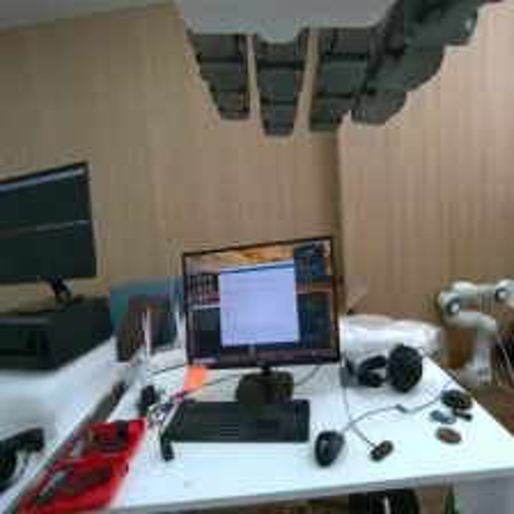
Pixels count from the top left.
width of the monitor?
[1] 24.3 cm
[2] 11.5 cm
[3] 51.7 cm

3

